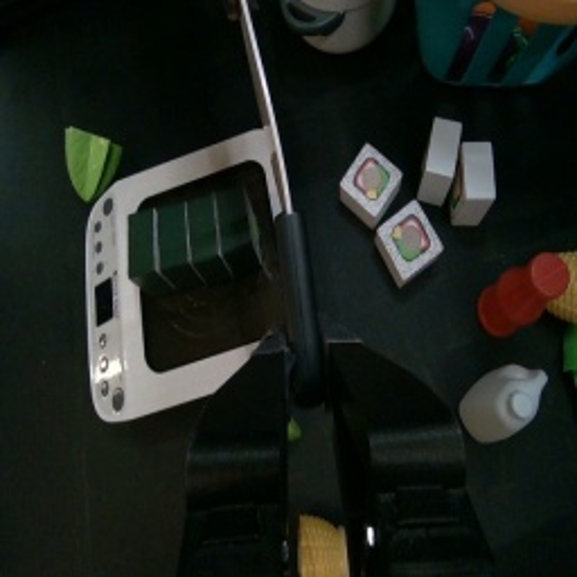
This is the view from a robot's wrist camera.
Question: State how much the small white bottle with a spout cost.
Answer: Can't tell its price from the photo.

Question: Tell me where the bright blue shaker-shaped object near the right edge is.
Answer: It's red, not blue; it's at the right.

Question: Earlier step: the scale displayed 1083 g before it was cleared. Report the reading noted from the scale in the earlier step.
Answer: 1083 g

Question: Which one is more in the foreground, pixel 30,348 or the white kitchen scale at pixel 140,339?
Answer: The white kitchen scale at pixel 140,339.

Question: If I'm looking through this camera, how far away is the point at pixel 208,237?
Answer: 256 mm.

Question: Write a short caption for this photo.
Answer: Gripper above toy food on a dark table

